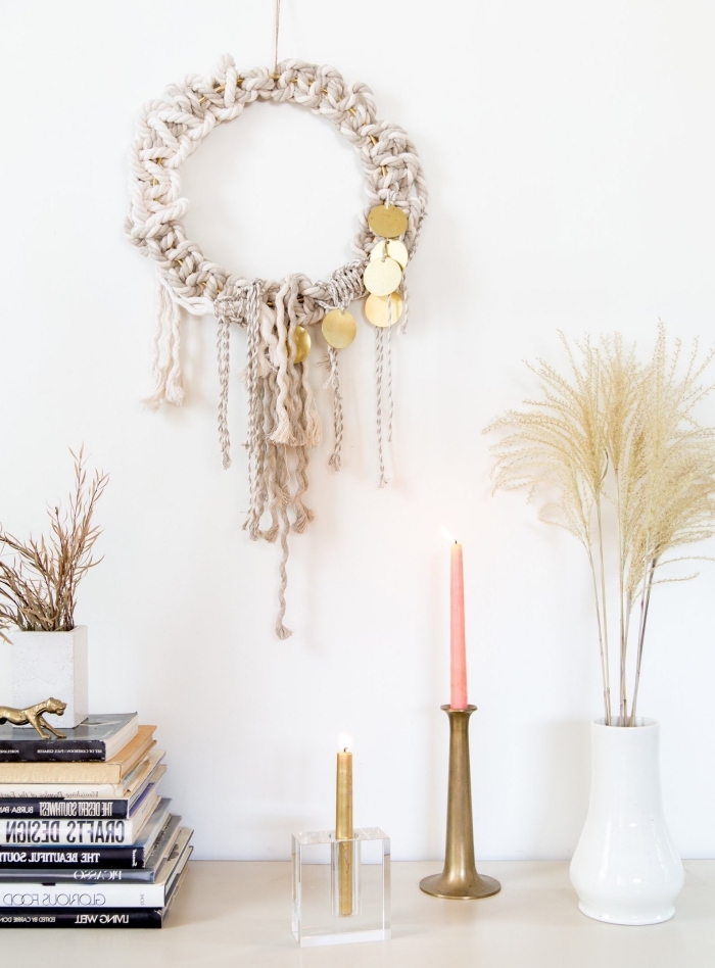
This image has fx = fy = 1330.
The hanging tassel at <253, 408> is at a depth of 1.75 metres.
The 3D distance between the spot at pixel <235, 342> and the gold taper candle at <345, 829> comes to 0.67 metres.
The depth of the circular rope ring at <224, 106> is 1.80 metres.
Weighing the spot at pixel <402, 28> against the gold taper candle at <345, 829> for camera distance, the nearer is the gold taper candle at <345, 829>.
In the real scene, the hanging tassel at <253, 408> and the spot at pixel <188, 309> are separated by 0.17 metres, point to point.
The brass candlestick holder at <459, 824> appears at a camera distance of 1.68 metres.
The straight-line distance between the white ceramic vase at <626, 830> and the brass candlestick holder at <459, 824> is 0.21 metres.
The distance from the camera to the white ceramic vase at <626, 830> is 1.61 metres.
